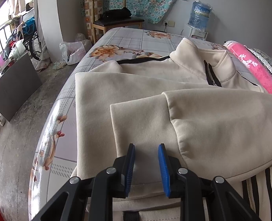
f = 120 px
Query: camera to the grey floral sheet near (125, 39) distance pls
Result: 34.6cm
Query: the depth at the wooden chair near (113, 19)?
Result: 86.2cm
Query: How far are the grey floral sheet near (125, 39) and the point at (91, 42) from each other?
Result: 122.5cm
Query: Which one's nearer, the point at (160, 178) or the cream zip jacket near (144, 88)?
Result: the point at (160, 178)
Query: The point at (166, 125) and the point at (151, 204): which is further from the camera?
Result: the point at (166, 125)
